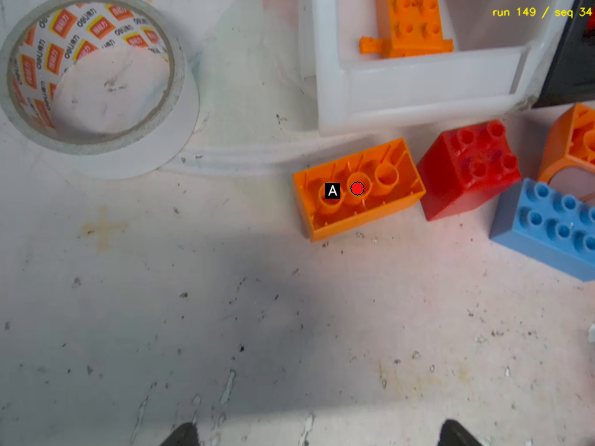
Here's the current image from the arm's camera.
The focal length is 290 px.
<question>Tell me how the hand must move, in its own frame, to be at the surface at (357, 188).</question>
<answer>2.2 cm to the right, then 4.9 cm up, then 9.7 cm forward.</answer>
